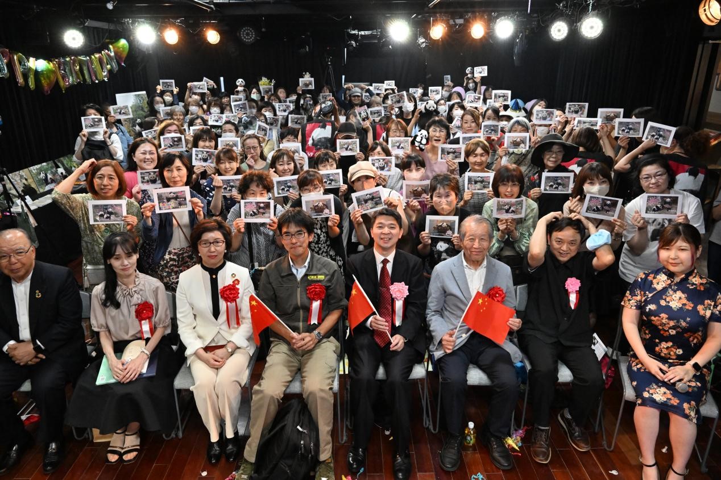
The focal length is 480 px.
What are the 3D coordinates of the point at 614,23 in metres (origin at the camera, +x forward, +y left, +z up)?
(9.73, -5.12, 4.37)

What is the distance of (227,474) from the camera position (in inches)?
120

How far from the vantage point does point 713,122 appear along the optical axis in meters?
7.54

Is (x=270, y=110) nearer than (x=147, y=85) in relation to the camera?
Yes

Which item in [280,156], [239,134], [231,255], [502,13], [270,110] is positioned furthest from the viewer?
[502,13]

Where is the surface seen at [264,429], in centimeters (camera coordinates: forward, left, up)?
(300, 59, -117)

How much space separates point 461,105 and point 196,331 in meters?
6.03

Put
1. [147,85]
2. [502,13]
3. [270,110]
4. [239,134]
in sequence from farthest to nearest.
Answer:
[147,85] > [502,13] > [270,110] > [239,134]

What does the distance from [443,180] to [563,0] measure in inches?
290

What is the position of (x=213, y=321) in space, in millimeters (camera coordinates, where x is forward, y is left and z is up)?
(3307, 1005, -556)

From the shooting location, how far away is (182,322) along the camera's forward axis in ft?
10.8

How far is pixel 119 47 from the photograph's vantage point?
10.8m

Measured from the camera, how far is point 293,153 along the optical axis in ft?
17.8

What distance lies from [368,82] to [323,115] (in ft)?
28.5

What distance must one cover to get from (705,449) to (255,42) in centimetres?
1400

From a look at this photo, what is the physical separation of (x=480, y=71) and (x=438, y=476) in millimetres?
8690

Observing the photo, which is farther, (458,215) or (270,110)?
(270,110)

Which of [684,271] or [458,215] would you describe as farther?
[458,215]

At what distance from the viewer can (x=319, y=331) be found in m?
3.24

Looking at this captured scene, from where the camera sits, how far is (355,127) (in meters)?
6.55

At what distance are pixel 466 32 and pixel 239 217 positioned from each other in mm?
12308

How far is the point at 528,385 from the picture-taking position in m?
3.26

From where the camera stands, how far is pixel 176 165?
13.9 feet
